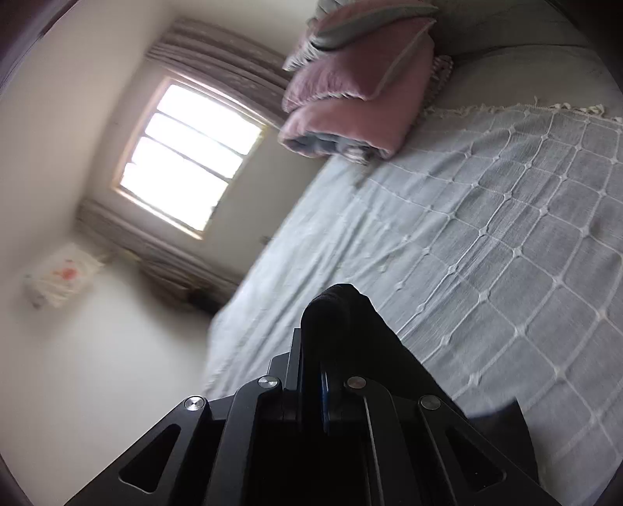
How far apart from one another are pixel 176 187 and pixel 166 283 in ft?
3.31

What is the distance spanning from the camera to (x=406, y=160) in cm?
54.1

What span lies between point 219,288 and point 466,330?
2.44 metres

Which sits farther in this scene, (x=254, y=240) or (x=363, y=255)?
(x=254, y=240)

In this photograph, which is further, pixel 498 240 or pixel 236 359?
pixel 236 359

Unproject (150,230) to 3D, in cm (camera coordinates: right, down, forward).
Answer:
(-176.3, -42.7, 215.6)

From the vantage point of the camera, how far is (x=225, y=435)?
51mm

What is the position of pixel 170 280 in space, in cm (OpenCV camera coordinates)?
(-142.9, 11.0, 212.4)

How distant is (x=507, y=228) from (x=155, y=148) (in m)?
2.80

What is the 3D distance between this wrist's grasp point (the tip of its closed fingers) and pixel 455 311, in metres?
0.23

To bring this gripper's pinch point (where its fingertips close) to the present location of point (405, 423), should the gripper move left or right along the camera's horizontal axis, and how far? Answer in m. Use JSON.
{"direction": "right", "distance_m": 0.029}

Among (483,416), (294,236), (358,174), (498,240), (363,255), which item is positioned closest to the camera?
(483,416)

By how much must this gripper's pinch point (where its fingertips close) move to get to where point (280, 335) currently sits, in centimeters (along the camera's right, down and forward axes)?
(-9.4, 15.3, 54.8)

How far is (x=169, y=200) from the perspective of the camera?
216.2cm

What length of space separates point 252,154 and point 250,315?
5.524 feet

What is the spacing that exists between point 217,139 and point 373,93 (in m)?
2.06

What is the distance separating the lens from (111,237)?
2.01m

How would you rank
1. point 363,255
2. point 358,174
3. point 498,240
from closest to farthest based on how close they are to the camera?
1. point 498,240
2. point 363,255
3. point 358,174

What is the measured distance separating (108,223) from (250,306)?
7.583ft

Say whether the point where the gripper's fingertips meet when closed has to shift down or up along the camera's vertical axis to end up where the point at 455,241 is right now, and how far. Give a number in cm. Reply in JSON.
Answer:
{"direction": "up", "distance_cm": 8.0}

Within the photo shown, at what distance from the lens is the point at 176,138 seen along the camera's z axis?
1897 mm

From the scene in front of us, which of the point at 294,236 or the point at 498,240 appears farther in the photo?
the point at 294,236

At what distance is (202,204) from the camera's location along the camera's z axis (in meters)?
2.25

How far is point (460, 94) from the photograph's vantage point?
1.377 feet

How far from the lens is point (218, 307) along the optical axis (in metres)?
2.44

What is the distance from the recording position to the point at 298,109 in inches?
29.93

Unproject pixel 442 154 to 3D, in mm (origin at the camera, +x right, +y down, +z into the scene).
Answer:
(278, -247, 419)
